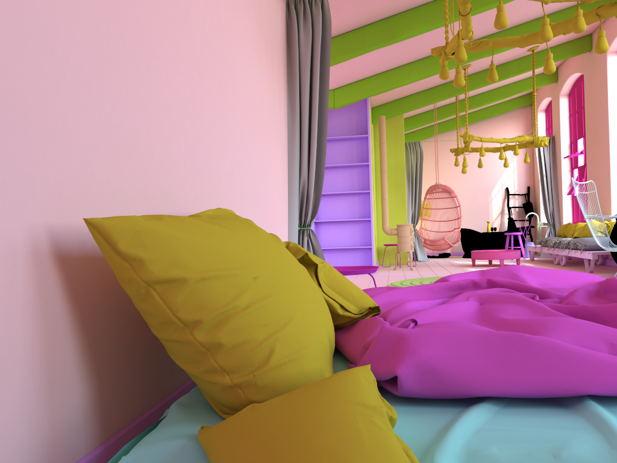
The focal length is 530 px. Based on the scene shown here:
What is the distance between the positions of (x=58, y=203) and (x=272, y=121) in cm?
272

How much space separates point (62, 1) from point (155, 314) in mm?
876

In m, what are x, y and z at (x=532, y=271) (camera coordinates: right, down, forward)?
(1.16, 0.18, 2.77)

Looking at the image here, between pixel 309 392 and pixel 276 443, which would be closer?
pixel 276 443

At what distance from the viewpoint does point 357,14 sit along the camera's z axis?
19.1 ft

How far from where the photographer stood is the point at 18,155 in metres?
1.25

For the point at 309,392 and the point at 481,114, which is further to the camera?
the point at 481,114

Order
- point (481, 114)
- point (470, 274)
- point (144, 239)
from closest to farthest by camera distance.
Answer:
point (144, 239)
point (470, 274)
point (481, 114)

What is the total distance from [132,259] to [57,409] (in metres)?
0.43

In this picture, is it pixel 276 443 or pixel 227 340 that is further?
pixel 227 340

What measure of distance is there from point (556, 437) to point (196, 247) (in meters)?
0.98

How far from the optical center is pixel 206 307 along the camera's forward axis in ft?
4.44

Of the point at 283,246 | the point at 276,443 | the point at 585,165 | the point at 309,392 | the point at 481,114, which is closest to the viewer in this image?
the point at 276,443

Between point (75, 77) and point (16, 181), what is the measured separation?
402 millimetres

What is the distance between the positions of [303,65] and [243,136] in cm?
165

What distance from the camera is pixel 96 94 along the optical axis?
5.21 ft

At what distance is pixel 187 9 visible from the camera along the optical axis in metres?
2.34

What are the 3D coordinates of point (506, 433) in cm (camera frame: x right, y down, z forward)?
(47, 46, 126)

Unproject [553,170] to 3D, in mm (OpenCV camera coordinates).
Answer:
(5446, -1497, 11882)

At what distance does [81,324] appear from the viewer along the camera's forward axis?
147cm

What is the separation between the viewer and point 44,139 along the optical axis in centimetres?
134

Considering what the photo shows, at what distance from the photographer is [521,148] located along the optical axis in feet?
31.7

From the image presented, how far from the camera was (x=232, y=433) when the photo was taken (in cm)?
116
